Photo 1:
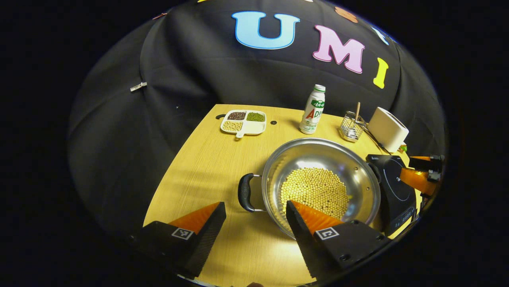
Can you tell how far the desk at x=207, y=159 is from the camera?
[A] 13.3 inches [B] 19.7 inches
[A]
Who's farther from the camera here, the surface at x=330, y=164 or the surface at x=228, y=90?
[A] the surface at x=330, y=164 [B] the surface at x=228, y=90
[B]
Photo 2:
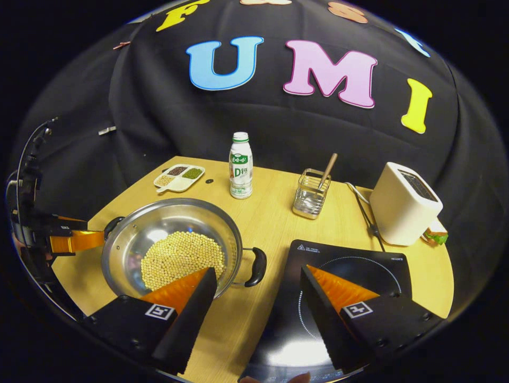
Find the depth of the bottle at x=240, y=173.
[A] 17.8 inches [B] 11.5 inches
[A]
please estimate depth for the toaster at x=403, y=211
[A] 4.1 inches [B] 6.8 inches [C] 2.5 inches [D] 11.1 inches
[D]
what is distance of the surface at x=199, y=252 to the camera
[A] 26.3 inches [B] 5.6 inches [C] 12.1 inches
[C]
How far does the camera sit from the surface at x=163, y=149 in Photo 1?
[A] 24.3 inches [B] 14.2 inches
[A]
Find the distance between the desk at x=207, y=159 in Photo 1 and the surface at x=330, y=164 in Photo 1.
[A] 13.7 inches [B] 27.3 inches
[A]
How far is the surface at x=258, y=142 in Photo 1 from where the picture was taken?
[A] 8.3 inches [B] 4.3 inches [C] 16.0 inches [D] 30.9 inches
[C]
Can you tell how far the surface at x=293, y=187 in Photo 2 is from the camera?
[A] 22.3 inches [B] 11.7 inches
[A]
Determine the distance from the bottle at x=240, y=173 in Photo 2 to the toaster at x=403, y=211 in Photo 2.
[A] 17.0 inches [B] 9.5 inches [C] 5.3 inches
[A]
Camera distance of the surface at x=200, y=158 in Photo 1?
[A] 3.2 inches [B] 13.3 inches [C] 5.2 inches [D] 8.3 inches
[B]
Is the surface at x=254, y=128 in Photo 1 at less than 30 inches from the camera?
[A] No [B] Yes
[B]
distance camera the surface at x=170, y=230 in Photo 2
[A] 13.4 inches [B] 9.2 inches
[A]
